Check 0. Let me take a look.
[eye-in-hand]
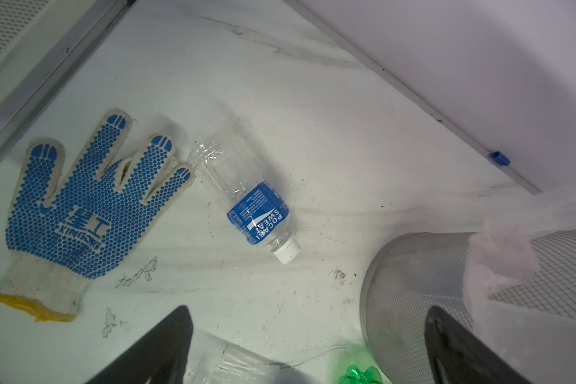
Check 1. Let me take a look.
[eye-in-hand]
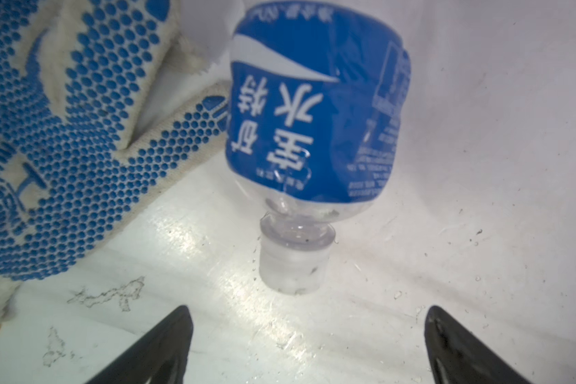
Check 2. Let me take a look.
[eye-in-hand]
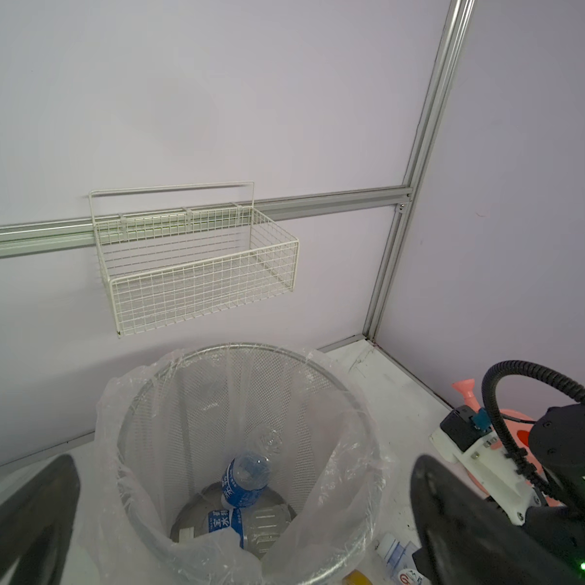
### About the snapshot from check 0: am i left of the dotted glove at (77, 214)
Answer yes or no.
no

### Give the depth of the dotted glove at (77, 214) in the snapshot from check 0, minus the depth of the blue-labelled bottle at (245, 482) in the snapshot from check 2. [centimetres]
-23.1 cm

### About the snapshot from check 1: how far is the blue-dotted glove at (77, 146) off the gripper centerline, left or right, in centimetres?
left: 11.1 cm

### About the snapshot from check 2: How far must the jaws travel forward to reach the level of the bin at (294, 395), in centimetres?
27.6 cm

